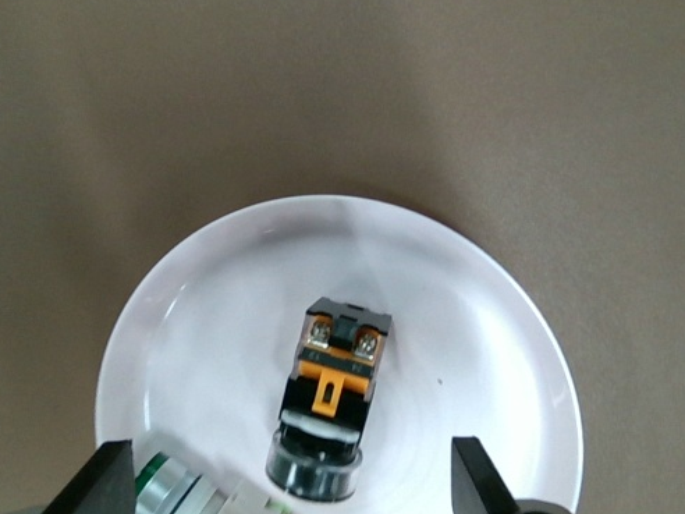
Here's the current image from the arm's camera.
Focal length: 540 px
Input: How far should the hand move laterally to line up with the switch @ (332, 396)? Answer in inches.
Output: 0.5 in right.
Input: In the wrist cam view, is the switch @ (332, 396) up or down from where the gripper points, and by how much? Answer in inches.
Output: 0.4 in up.
Input: Still short of the switch @ (332, 396) after the jaws advance 1.3 in straight ahead?
Output: No.
